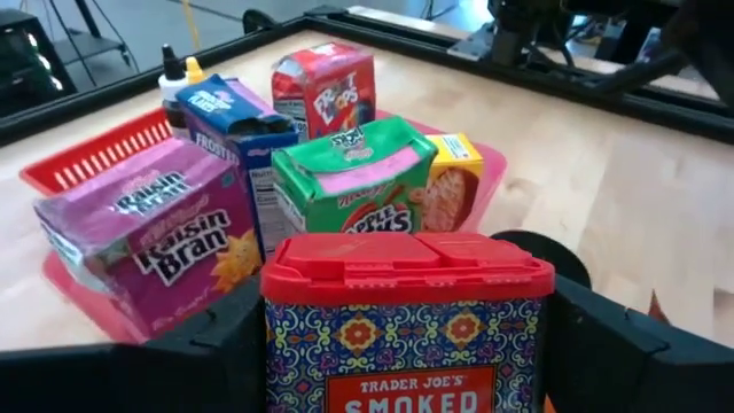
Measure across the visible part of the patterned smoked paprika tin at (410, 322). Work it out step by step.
Physical size ≈ 5.7 cm
Opposite edges: (266, 322), (543, 322)
Size in pixels = 543 - 266 = 277 px
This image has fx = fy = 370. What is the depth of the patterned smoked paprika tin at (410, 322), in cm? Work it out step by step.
Distance from the camera = focal length * physical size / size in pixels = 370 * 5.7 / 277 = 7.6 cm
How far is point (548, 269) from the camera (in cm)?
8.0
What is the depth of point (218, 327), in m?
0.07
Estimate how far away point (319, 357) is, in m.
0.07
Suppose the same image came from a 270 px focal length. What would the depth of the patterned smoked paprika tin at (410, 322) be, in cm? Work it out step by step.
Distance from the camera = focal length * physical size / size in pixels = 270 * 5.7 / 277 = 5.6 cm
